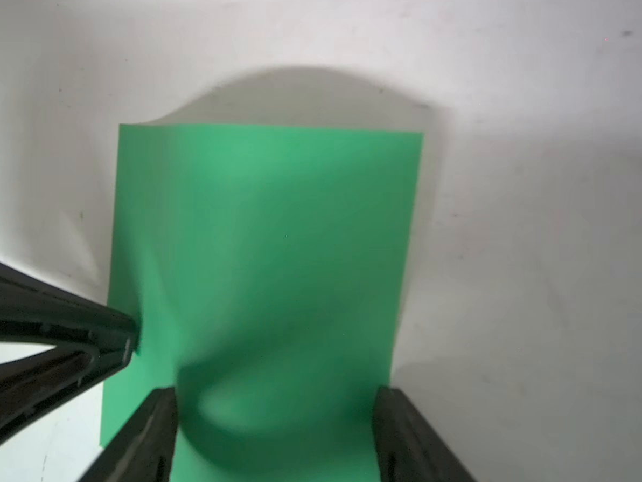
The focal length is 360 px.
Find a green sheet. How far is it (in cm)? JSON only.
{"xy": [263, 217], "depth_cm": 9.9}
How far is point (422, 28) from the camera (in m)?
0.085
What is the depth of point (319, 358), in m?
0.099
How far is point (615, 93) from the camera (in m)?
0.074
